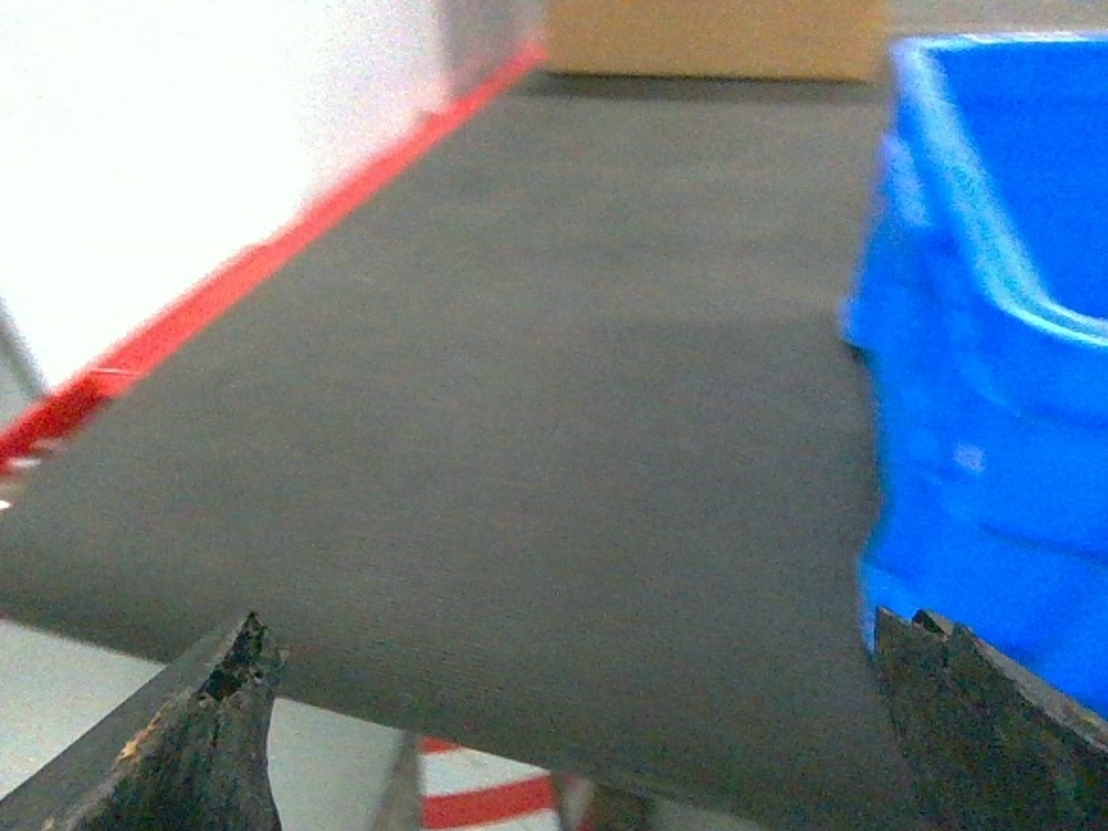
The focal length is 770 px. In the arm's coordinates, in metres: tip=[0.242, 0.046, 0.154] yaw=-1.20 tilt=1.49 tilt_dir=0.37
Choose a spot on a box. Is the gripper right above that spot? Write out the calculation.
Box: at (986, 340)
Going straight down, the gripper lands: below the picture
Error right in the picture ≈ 0.126 m
Error up in the picture ≈ 0.134 m
Picture right, in the arm's axes = (cos(yaw), sin(yaw)) = (cos(-1.20), sin(-1.20)) = (0.362, -0.932)
Picture up, in the arm's axes = (-sin(yaw), cos(yaw)) = (0.932, 0.362)
Move = error right · picture right + error up · picture up = 0.126 · (0.362, -0.932) + 0.134 · (0.932, 0.362) = (0.171, -0.069) m
Target = tip + move = (0.242, 0.046) + (0.171, -0.069) = (0.413, -0.023) m
Distance to move = √(0.171² + (-0.069)²) = 0.184 m
Lined up (within 0.02 m)? 0.184 ≥ 0.02, so no
